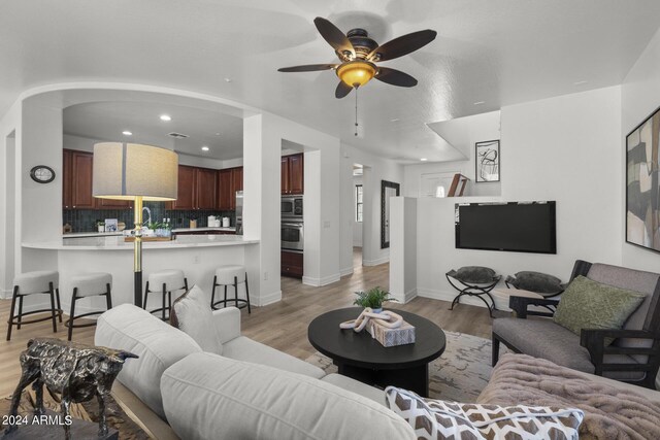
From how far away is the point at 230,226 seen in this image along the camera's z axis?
7574 mm

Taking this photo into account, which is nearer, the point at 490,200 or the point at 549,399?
the point at 549,399

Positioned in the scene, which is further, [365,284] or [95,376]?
[365,284]

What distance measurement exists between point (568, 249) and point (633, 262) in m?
0.74

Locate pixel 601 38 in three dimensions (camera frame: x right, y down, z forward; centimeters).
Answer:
(213, -143, 242)

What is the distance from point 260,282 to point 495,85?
12.1 ft

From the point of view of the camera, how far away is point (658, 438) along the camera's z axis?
1.06m

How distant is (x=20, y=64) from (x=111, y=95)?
2.40 ft

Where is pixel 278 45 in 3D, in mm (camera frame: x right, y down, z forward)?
(-422, -1442, 2549)

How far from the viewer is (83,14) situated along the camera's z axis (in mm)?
2174

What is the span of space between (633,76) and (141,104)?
17.7ft

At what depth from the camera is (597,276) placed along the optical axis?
228 centimetres

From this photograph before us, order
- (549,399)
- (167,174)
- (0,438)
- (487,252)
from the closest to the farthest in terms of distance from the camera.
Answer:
1. (0,438)
2. (549,399)
3. (167,174)
4. (487,252)

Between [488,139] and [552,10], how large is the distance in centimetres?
444

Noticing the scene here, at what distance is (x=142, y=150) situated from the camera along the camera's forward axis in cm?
153

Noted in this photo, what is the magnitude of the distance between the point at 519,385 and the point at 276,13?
261 centimetres

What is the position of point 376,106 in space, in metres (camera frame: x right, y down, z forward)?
(0.61, -1.47, 3.99)

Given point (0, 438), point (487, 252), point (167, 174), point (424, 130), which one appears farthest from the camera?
point (424, 130)

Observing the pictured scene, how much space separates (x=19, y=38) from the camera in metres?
2.46

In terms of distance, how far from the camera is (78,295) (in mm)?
3020

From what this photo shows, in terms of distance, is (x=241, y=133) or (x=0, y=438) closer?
(x=0, y=438)

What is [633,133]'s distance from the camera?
2742mm

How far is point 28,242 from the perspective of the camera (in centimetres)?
371
